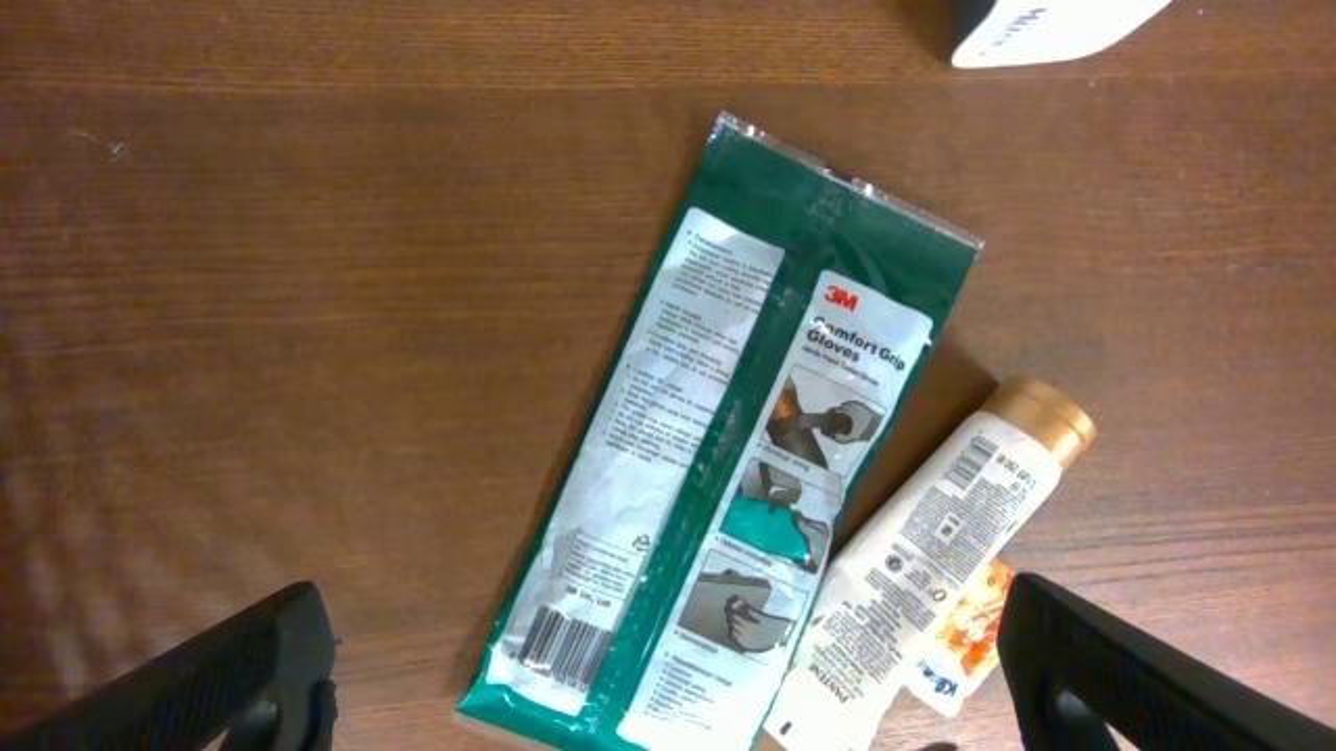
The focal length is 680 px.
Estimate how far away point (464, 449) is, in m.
0.316
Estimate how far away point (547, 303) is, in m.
0.318
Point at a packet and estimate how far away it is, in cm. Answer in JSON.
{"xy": [804, 282], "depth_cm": 31.8}
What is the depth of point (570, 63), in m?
0.314
